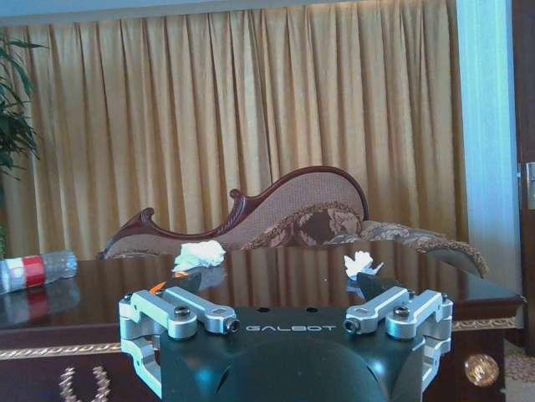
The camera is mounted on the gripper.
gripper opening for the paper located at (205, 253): 50mm
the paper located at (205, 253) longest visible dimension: 103mm
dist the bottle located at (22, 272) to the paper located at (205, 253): 342mm
